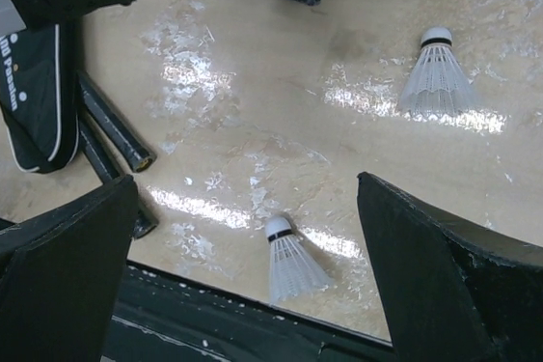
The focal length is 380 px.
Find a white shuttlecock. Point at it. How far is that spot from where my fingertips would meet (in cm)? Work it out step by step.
Where the fingertips would meet: at (246, 182), depth: about 14.9 cm
White shuttlecock: at (296, 274), depth: about 34.0 cm
Forward = object depth - fingertip depth = 34.0 - 14.9 = 19.1 cm
Right of the fingertips: about 4.3 cm
Down from the fingertips: about 10.6 cm
Straight-line distance = sqrt(forward^2 + right^2 + down^2) = sqrt(19.1^2 + 4.3^2 + 10.6^2) = 22.3 cm
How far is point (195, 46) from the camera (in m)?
0.44
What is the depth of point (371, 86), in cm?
37.7
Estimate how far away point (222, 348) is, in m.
0.40
